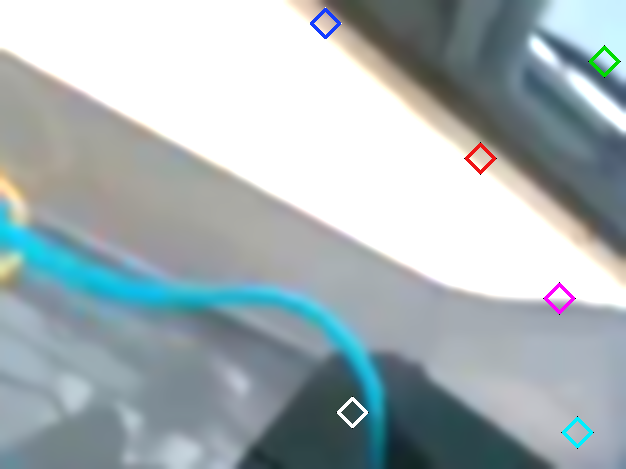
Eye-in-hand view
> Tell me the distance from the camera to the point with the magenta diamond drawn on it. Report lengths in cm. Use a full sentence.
The camera's distance to the point with the magenta diamond drawn on it comes out to 23.8 cm.
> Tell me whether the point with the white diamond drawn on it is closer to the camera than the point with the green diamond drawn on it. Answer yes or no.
Yes
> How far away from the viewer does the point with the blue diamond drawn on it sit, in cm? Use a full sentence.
The picture puts the point with the blue diamond drawn on it at a depth of 22.4 cm.
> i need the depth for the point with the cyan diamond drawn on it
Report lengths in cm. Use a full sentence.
In camera coordinates, the point with the cyan diamond drawn on it has a depth of 22.9 cm.
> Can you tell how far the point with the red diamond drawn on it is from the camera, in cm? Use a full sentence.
The point with the red diamond drawn on it is at a depth of 23.6 cm.
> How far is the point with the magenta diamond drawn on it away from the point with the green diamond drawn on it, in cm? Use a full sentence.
Measured in 3D, the distance from the point with the magenta diamond drawn on it to the point with the green diamond drawn on it is 141.2 cm.
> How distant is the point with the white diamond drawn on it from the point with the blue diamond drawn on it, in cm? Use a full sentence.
The 3D distance between the point with the blue diamond drawn on it and the point with the white diamond drawn on it comes to 15.9 cm.
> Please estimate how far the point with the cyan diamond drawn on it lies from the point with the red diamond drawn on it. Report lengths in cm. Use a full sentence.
Measured in 3D, the distance from the point with the cyan diamond drawn on it to the point with the red diamond drawn on it is 8.2 cm.
